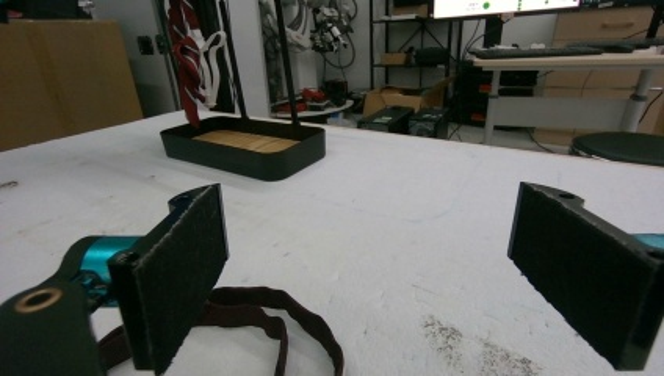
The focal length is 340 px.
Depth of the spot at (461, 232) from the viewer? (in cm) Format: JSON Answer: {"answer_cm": 24.0}
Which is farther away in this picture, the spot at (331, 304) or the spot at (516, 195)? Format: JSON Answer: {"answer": "spot at (516, 195)"}
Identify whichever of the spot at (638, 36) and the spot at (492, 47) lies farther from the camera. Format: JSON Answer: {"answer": "spot at (638, 36)"}
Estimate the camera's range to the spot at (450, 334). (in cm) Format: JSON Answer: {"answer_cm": 16.2}
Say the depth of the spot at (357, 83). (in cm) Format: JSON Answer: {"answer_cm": 352.9}
